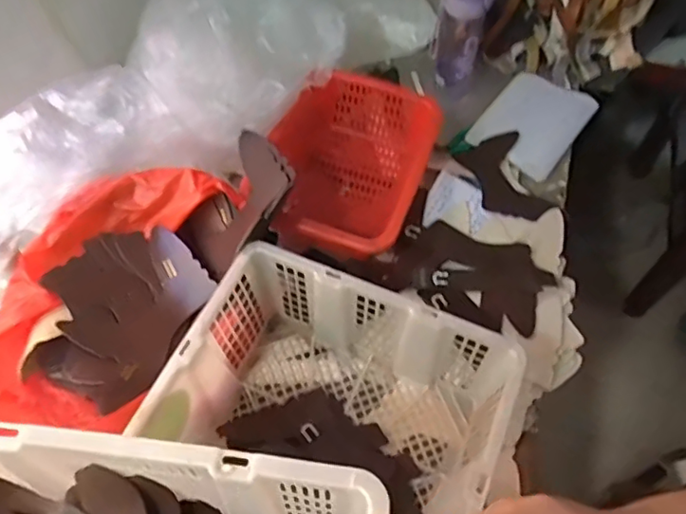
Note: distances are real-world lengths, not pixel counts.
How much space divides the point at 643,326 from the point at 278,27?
122.5cm

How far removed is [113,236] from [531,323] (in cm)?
58.5

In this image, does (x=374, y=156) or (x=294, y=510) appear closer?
(x=294, y=510)

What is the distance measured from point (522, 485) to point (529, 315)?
22.3cm

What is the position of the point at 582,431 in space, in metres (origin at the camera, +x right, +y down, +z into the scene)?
(0.687, 0.500, 1.669)

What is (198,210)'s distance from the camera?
0.818m

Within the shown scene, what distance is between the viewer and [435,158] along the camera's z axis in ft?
3.276

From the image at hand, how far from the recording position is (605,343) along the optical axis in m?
1.577

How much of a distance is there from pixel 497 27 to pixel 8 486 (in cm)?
104.7

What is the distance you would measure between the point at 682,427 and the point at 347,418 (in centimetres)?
121.8

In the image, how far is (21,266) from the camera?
28.78 inches

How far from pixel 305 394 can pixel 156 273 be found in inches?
10.21

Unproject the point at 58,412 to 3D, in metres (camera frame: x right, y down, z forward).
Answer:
(-0.334, 0.182, 0.680)

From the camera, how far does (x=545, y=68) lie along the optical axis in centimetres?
109.9

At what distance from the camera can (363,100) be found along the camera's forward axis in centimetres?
97.1

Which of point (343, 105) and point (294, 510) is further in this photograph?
point (343, 105)

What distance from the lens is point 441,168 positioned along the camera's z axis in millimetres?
967

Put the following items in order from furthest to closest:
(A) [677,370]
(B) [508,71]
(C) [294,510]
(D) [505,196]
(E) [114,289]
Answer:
1. (A) [677,370]
2. (B) [508,71]
3. (D) [505,196]
4. (E) [114,289]
5. (C) [294,510]

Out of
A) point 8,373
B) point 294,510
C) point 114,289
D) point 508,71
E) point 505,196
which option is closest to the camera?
point 294,510

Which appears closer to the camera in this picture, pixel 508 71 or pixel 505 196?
pixel 505 196

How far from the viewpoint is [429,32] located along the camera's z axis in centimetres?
114.6

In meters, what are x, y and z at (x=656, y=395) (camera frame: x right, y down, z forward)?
(0.834, 0.370, 1.547)

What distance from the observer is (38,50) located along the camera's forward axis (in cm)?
80.9
